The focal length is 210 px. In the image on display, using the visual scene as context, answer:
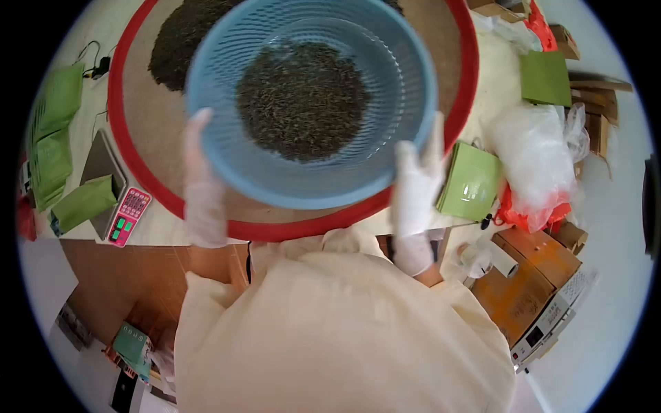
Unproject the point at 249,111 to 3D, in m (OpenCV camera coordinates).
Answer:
(-0.140, -0.152, 0.291)

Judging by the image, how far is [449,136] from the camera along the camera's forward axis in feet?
1.219

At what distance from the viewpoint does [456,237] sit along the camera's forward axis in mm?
694

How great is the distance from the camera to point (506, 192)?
0.614 m

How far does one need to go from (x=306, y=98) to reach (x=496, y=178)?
2.255ft

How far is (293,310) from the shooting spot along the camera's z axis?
8.24 inches

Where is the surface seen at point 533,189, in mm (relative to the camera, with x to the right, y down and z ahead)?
(706, -67, 515)

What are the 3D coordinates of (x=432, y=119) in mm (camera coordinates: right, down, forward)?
(123, -114, 238)

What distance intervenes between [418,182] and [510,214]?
28.52 inches

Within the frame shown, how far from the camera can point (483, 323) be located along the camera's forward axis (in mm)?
185

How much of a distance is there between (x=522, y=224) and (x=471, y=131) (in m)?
0.472

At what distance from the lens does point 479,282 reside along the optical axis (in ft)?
2.570

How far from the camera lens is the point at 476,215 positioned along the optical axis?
640mm

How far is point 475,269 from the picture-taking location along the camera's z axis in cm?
57.9

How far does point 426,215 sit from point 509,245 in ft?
2.349

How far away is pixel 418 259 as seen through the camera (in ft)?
0.901

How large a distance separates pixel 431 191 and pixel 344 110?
18.5 centimetres
